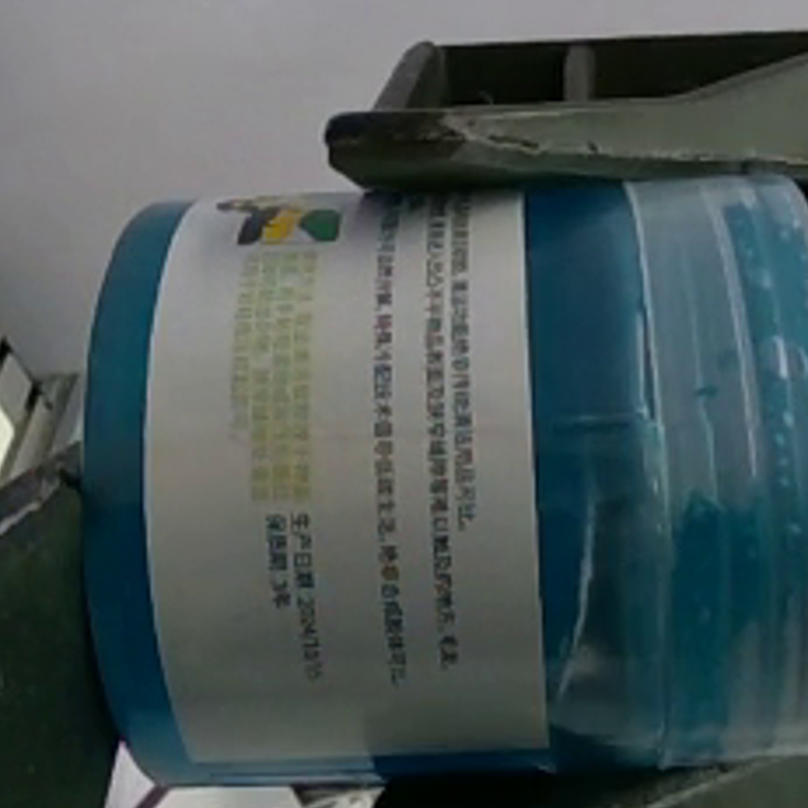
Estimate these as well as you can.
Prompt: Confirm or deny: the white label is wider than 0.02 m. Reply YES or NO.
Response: YES

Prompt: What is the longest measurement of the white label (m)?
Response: 0.05 m

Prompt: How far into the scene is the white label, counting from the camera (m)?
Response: 0.12 m

